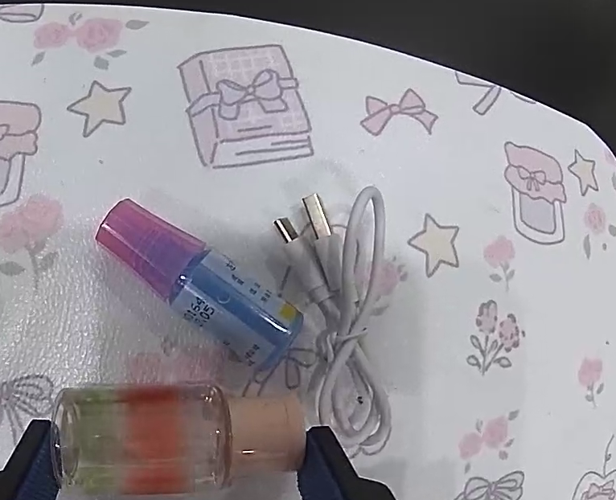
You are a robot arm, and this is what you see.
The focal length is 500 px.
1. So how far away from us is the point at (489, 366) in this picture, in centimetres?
around 15.5 centimetres
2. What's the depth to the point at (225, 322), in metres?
around 0.118 metres
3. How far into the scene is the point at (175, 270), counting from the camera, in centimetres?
around 11.7 centimetres
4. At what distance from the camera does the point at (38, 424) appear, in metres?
around 0.094 metres
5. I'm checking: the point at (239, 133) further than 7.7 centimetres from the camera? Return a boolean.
true
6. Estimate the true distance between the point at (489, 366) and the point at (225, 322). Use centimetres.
around 9.2 centimetres
